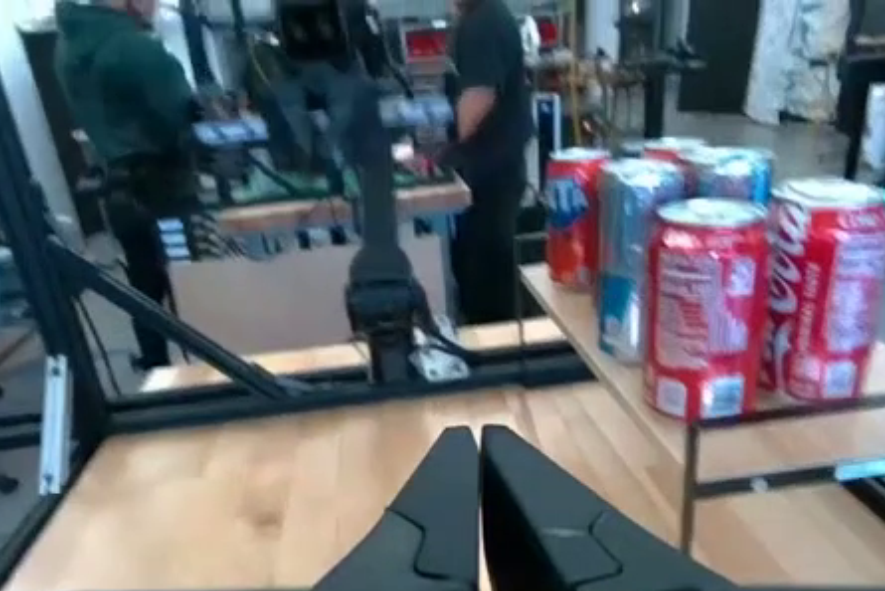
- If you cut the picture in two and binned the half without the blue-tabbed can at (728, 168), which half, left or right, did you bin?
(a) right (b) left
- b
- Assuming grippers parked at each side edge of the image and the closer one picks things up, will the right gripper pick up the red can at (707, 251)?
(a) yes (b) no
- a
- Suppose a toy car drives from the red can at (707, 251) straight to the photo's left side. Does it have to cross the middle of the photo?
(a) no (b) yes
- b
